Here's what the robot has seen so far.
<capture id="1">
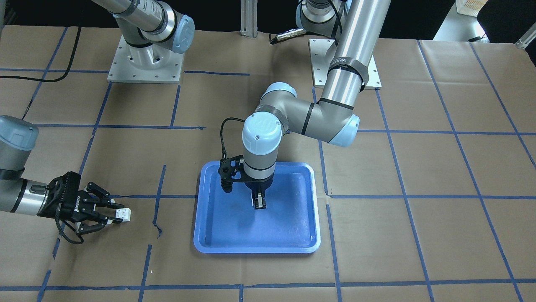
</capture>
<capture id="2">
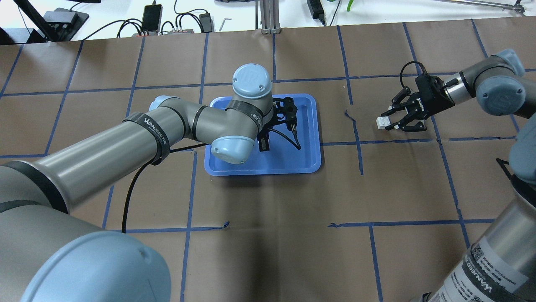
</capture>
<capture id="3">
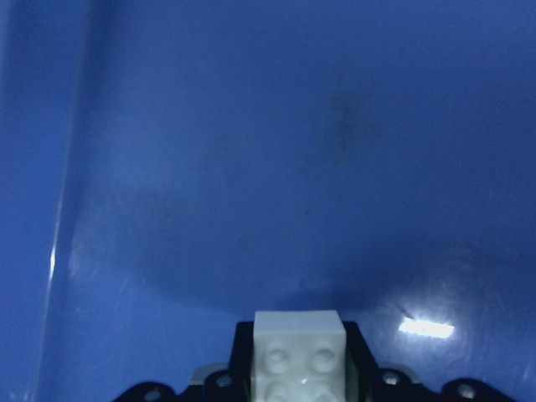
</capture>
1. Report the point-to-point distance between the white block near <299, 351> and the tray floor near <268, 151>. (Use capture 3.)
approximately 3.0 inches
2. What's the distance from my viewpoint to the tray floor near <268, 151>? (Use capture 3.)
approximately 6.2 inches
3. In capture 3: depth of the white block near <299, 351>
approximately 5.4 inches
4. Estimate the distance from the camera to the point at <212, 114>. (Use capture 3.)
approximately 6.2 inches
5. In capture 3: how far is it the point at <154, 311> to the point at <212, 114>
approximately 3.5 inches
